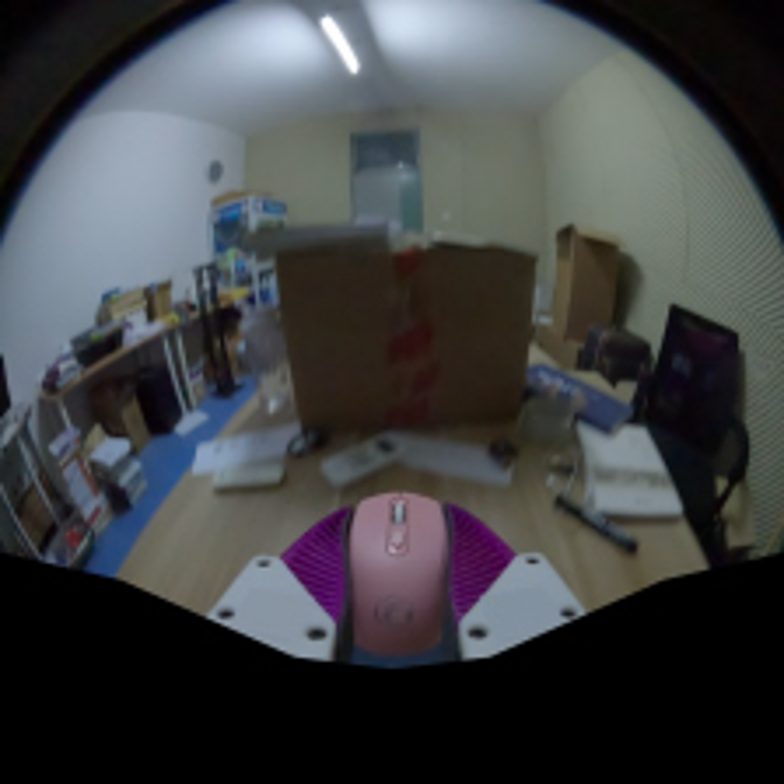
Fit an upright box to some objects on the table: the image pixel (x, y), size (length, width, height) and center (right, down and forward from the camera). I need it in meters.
1. black marker pen: [593, 519]; [0.146, 0.024, 0.017]; [0.267, 0.172, 0.297] m

